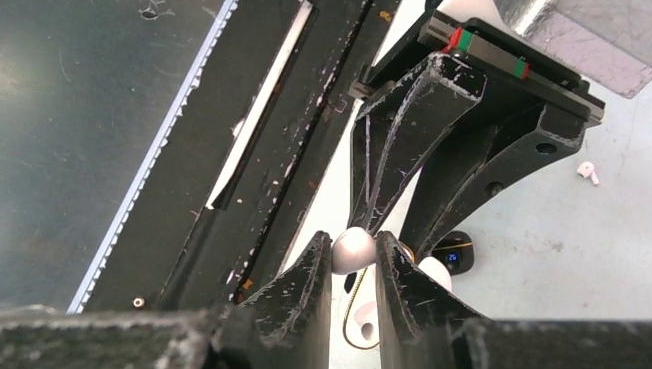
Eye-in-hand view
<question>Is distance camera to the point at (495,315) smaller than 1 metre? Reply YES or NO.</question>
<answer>YES</answer>
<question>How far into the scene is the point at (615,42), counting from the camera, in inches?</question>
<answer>3.8</answer>
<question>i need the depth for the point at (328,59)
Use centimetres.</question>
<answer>45.0</answer>
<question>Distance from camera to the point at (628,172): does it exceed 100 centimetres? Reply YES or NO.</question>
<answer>NO</answer>
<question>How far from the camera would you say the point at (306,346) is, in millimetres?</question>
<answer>67</answer>
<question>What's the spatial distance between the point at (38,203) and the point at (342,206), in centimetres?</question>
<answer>27.9</answer>
